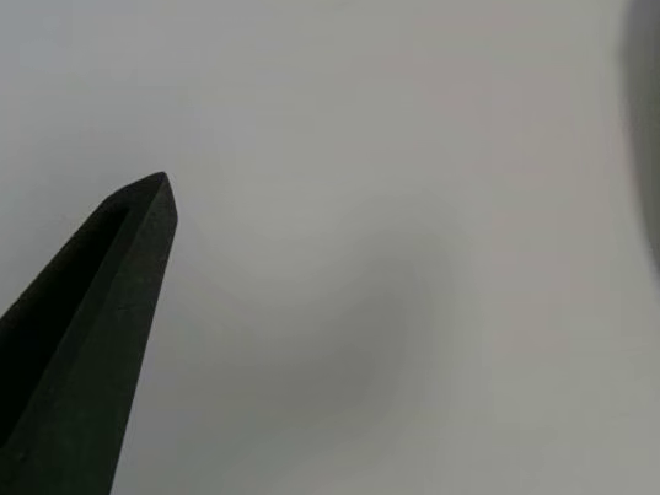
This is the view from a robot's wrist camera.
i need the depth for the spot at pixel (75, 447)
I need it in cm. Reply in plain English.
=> The spot at pixel (75, 447) lies at roughly 8.6 centimeters from the camera.
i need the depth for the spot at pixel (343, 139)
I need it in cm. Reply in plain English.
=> The spot at pixel (343, 139) lies at roughly 28.6 centimeters from the camera.
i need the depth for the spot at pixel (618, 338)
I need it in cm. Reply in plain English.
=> The spot at pixel (618, 338) lies at roughly 25.1 centimeters from the camera.
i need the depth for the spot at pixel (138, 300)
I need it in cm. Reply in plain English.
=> The spot at pixel (138, 300) lies at roughly 10.6 centimeters from the camera.
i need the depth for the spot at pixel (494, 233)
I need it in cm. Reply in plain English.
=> The spot at pixel (494, 233) lies at roughly 26.7 centimeters from the camera.
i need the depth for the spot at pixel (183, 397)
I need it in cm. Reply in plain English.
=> The spot at pixel (183, 397) lies at roughly 28.4 centimeters from the camera.
